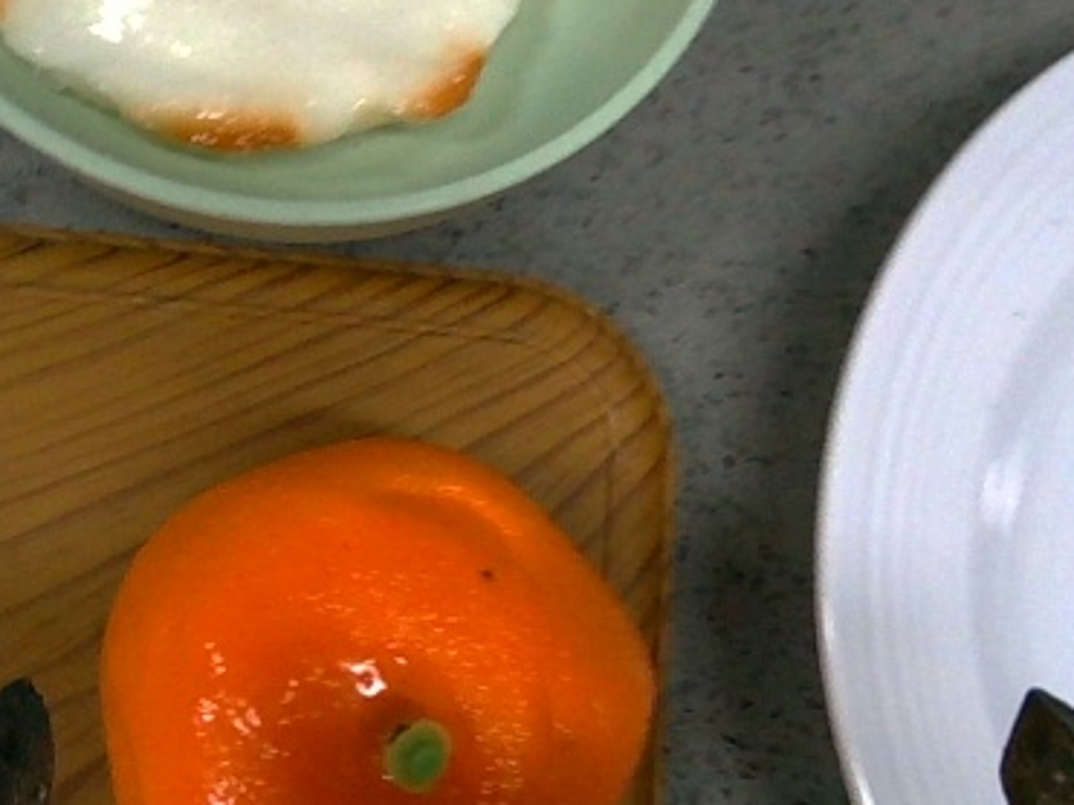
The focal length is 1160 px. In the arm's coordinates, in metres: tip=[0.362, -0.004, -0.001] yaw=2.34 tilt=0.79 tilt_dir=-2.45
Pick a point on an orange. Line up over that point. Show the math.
Orange: at (380, 707)
Spot straight below the gripper: (470, 751)
Error right in the image ≈ -0.011 m
Error up in the image ≈ 0.005 m
Image right, in the arm's axes = (cos(yaw), sin(yaw)) = (cos(2.34), sin(2.34)) = (-0.696, 0.718)
Image up, in the arm's axes = (-sin(yaw), cos(yaw)) = (-0.718, -0.696)
Move = error right × image right + error up × image up = -0.011 × (-0.696, 0.718) + 0.005 × (-0.718, -0.696) = (0.004, -0.011) m
Goal = tip + move = (0.362, -0.004) + (0.004, -0.011) = (0.366, -0.015) m
Length of the move = √(0.004² + (-0.011)²) = 0.012 m
Already lined up (within 0.02 m)? 0.012 < 0.02, so yes
